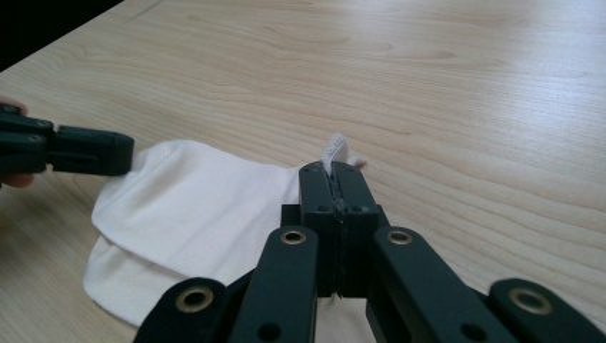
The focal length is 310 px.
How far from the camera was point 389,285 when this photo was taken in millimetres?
64

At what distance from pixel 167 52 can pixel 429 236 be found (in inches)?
12.39

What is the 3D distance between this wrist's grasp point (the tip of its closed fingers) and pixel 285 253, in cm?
4.9

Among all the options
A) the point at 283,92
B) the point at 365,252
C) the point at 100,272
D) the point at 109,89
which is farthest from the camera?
the point at 109,89

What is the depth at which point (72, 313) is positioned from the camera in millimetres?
161

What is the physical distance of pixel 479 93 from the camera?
21.1 centimetres

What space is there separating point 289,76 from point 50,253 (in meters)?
0.21

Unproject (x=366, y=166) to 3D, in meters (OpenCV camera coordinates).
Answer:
(0.039, -0.003, 0.189)

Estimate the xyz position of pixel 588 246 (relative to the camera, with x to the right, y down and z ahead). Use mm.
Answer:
(129, 34, 139)

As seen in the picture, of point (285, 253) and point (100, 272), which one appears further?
point (100, 272)

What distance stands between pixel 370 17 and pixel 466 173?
19.9 cm

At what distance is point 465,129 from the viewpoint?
0.635ft

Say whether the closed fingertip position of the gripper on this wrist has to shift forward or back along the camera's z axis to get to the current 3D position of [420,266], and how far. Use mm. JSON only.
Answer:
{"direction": "back", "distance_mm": 50}

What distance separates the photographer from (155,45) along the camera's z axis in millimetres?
345

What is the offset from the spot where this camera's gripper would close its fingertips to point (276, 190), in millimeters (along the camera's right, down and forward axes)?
(-24, 5, 76)

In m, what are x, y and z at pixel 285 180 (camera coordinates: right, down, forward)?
(-0.011, 0.006, 0.192)

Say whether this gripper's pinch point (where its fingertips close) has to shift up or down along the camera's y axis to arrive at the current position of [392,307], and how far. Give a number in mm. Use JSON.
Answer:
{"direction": "down", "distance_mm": 24}

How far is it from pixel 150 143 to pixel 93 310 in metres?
0.12

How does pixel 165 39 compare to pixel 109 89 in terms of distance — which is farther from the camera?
pixel 165 39

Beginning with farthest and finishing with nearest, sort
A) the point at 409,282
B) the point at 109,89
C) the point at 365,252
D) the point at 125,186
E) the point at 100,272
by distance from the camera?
the point at 109,89
the point at 125,186
the point at 100,272
the point at 365,252
the point at 409,282

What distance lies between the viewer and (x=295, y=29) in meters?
0.31

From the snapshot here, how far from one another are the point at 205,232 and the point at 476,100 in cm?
19.4

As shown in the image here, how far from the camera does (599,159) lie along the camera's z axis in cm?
16.5

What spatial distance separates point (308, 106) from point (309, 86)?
24mm

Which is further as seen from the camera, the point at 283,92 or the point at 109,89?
the point at 109,89

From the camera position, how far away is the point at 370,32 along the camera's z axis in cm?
28.5

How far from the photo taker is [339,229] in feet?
0.27
